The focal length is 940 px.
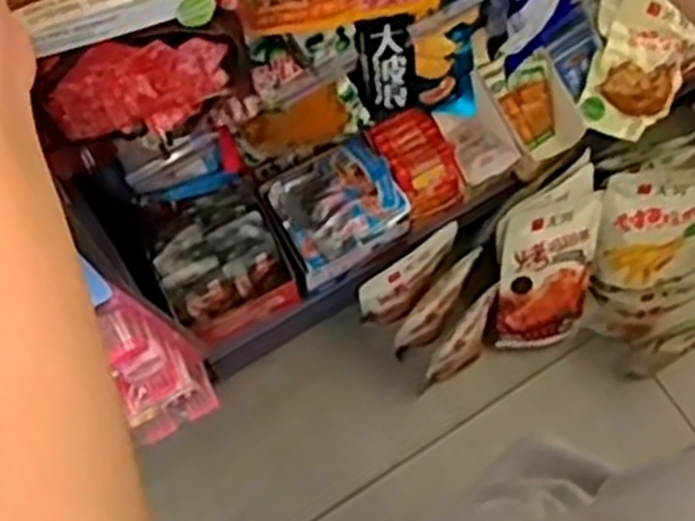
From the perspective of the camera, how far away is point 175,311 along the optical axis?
1.19m

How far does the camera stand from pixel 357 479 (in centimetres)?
136.3

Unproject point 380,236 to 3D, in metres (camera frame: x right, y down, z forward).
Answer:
(0.045, -0.032, 1.242)

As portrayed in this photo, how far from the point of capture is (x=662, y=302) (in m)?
1.27

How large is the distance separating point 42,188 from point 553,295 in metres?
1.11

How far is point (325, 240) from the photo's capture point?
1.23 meters

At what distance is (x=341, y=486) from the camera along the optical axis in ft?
4.45

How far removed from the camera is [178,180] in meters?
1.02

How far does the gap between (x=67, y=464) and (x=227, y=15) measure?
45.3 centimetres

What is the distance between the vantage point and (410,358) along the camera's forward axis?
4.531 ft

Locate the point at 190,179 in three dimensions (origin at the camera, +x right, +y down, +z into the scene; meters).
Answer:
(-0.172, -0.090, 1.031)

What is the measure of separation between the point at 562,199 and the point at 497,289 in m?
0.16

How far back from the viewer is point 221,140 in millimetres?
1013

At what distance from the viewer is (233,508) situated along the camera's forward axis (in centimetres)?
130.2

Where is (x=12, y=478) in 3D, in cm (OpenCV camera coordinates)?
(-11.1, 7.2, 31.7)

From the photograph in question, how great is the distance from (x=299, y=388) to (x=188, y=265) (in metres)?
0.27
